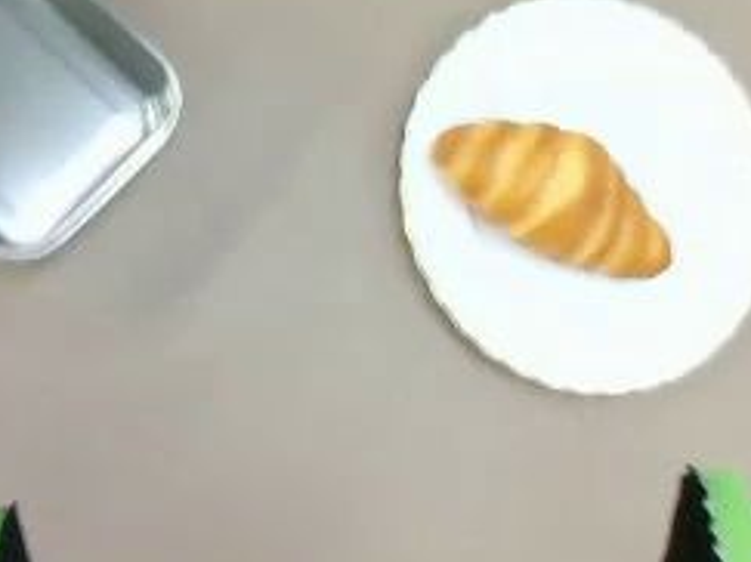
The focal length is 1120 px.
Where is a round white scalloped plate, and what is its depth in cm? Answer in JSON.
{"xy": [588, 63], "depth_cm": 61.0}
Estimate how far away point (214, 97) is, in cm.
59.0
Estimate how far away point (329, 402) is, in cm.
57.1
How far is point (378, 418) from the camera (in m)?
0.57
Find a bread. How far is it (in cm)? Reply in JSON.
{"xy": [548, 186], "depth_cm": 56.0}
